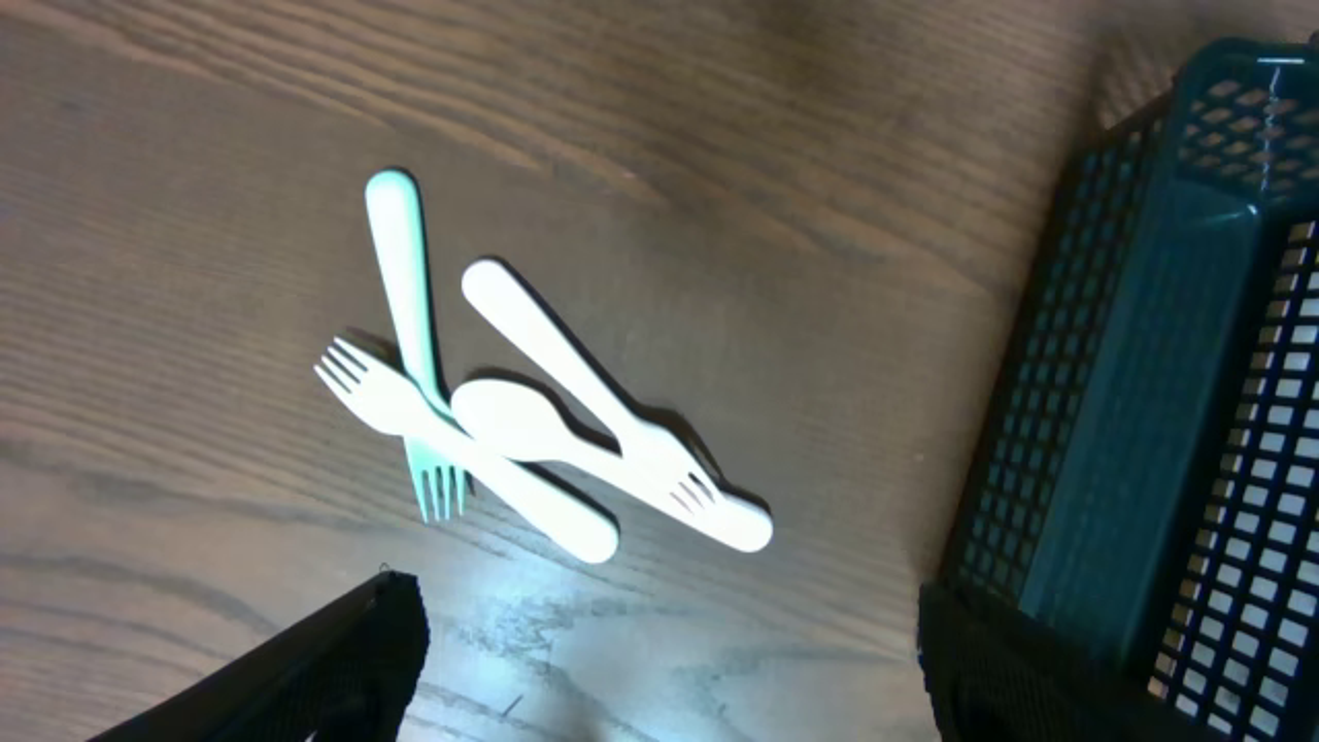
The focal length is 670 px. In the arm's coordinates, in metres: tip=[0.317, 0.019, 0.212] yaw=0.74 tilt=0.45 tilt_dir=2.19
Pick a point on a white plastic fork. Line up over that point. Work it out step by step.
White plastic fork: pixel (656, 456)
Spot straight below the gripper: (636, 443)
Gap right in the image ≈ 0.009 m
Gap up in the image ≈ -0.005 m
Image right, in the arm's axes = (cos(yaw), sin(yaw)) = (cos(0.74), sin(0.74)) = (0.738, 0.674)
Image up, in the arm's axes = (-sin(yaw), cos(yaw)) = (-0.674, 0.738)
Move = gap right × image right + gap up × image up = 0.009 × (0.738, 0.674) + (-0.005) × (-0.674, 0.738) = (0.010, 0.002) m
New position = tip + move = (0.317, 0.019) + (0.010, 0.002) = (0.327, 0.021) m
Length of the move = √(0.010² + 0.002²) = 0.010 m
Lined up before the move (within 0.02 m)? 0.010 < 0.02, so yes
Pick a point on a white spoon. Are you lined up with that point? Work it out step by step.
White spoon: pixel (505, 413)
Spot straight below the gripper: (636, 443)
Gap right in the image ≈ -0.060 m
Gap up in the image ≈ 0.013 m
Image right, in the arm's axes = (cos(yaw), sin(yaw)) = (cos(0.74), sin(0.74)) = (0.738, 0.674)
Image up, in the arm's axes = (-sin(yaw), cos(yaw)) = (-0.674, 0.738)
Move = gap right × image right + gap up × image up = -0.060 × (0.738, 0.674) + 0.013 × (-0.674, 0.738) = (-0.053, -0.031) m
New position = tip + move = (0.317, 0.019) + (-0.053, -0.031) = (0.264, -0.012) m
Length of the move = √((-0.053)² + (-0.031)²) = 0.061 m
Lined up (within 0.02 m)? 0.061 ≥ 0.02, so no
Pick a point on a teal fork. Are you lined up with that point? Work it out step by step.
Teal fork: pixel (392, 188)
Spot straight below the gripper: (636, 443)
Gap right in the image ≈ -0.112 m
Gap up in the image ≈ 0.115 m
Image right, in the arm's axes = (cos(yaw), sin(yaw)) = (cos(0.74), sin(0.74)) = (0.738, 0.674)
Image up, in the arm's axes = (-sin(yaw), cos(yaw)) = (-0.674, 0.738)
Move = gap right × image right + gap up × image up = -0.112 × (0.738, 0.674) + 0.115 × (-0.674, 0.738) = (-0.160, 0.009) m
New position = tip + move = (0.317, 0.019) + (-0.160, 0.009) = (0.157, 0.028) m
Length of the move = √((-0.160)² + 0.009²) = 0.160 m
Lined up (within 0.02 m)? 0.160 ≥ 0.02, so no
